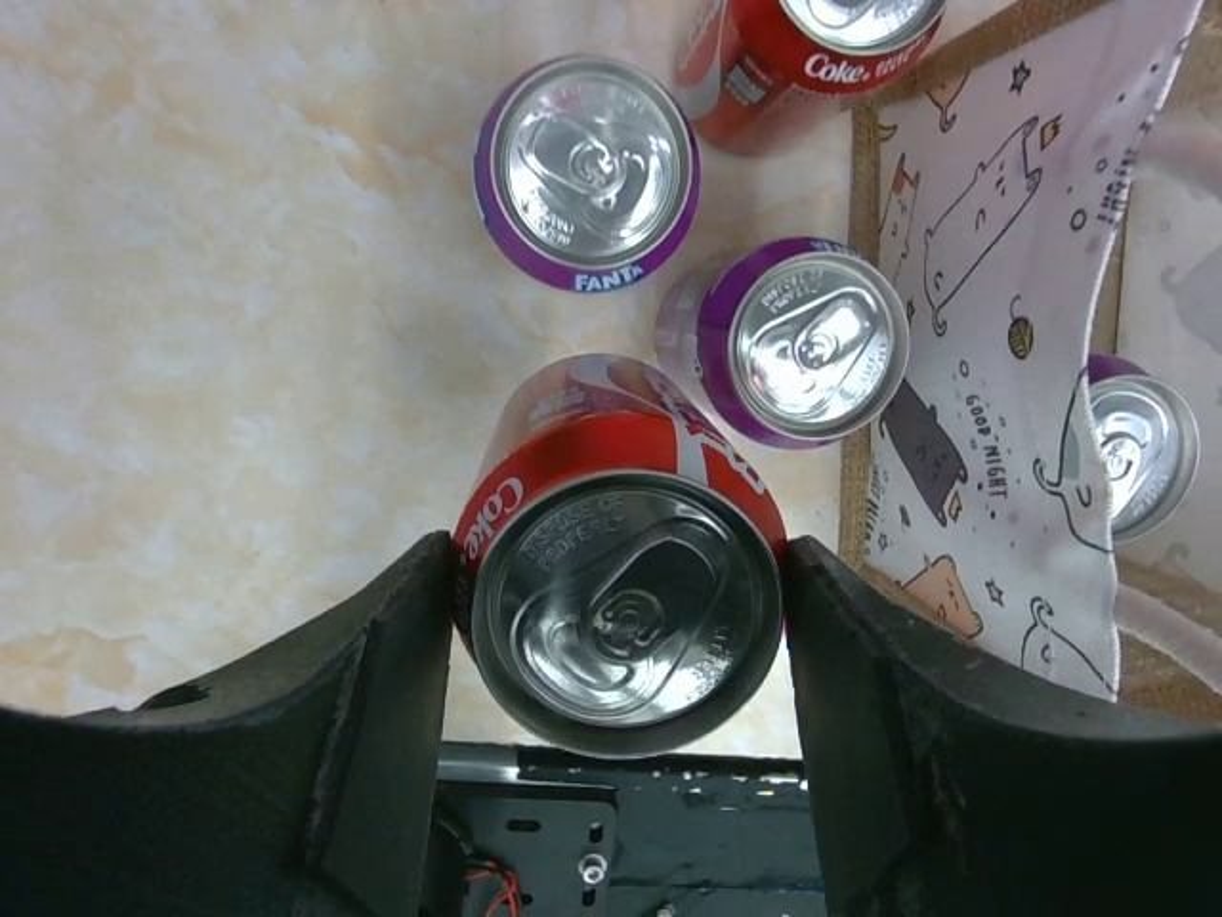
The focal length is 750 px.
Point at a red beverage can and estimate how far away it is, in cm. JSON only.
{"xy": [621, 539], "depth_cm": 12.4}
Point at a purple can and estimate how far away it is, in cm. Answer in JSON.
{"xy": [587, 161], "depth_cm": 20.0}
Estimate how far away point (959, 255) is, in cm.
24.0
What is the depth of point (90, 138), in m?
0.29
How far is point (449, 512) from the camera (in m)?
0.33
